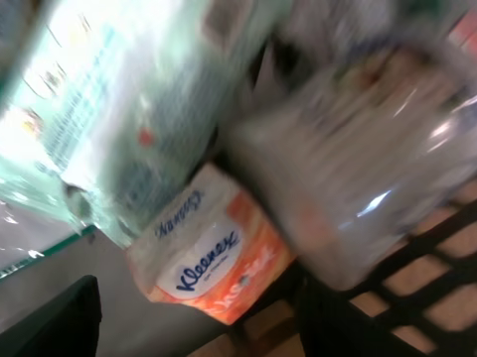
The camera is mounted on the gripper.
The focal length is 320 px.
Measured from the fingertips in the gripper frame, the barcode lies 10 mm right, 73 mm up and 75 mm forward.
